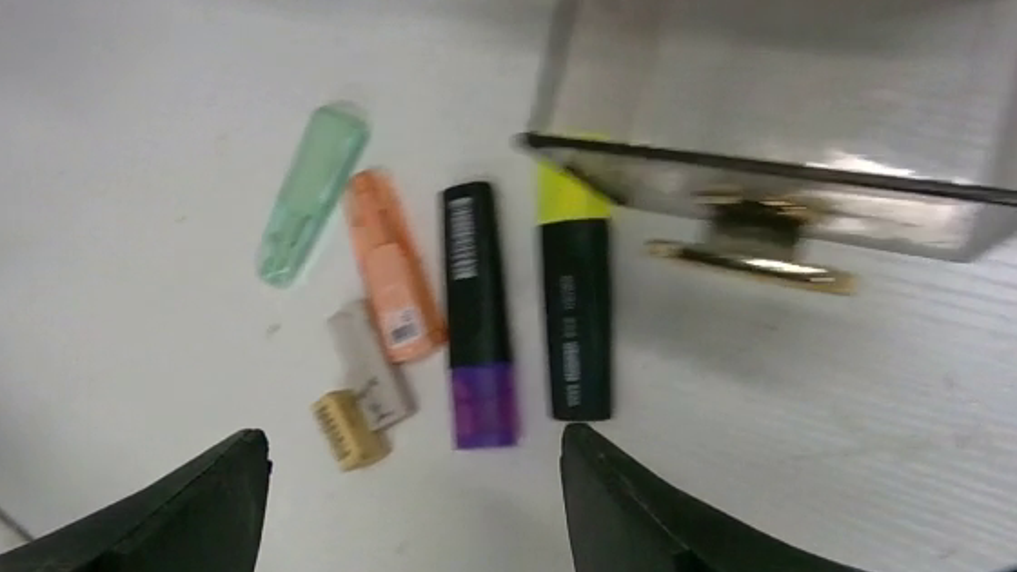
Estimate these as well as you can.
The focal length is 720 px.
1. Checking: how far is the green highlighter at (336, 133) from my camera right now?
31.3 centimeters
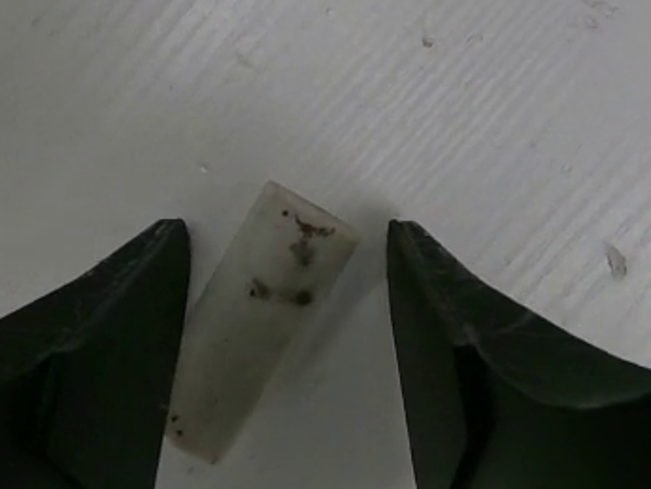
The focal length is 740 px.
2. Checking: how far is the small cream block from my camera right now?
14.3 centimeters
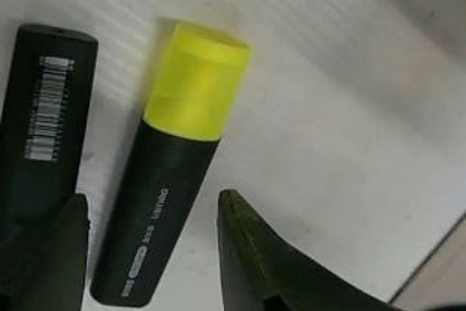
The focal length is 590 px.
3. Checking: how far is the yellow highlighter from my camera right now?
17.6 centimeters
